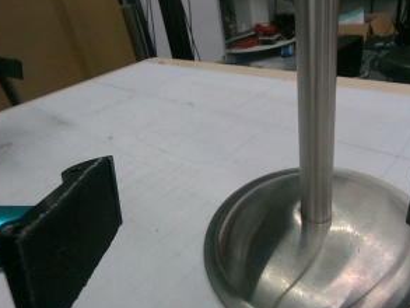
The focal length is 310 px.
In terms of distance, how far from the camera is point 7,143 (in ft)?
1.440

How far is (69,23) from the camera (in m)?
1.799

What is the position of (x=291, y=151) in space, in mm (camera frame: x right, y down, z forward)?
(81, -2, 277)

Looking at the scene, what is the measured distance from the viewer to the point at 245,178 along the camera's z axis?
257mm

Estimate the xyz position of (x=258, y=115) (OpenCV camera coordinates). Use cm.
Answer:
(6.4, -4.6, 36.0)

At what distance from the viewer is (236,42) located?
9.597 ft

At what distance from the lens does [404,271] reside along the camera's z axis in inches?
5.72

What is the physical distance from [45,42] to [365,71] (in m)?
1.730

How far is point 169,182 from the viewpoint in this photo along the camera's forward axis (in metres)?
0.275

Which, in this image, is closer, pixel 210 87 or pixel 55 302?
pixel 55 302

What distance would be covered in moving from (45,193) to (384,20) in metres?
2.675

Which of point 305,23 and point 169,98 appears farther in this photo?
point 169,98

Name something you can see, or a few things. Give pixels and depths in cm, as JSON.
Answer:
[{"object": "steel stand", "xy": [315, 105], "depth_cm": 14.2}]

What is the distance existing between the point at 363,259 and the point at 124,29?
2142 millimetres

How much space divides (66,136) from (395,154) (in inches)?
15.26

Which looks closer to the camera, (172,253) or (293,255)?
(293,255)

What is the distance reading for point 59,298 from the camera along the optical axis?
0.065 meters

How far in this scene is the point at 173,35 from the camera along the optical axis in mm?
1434
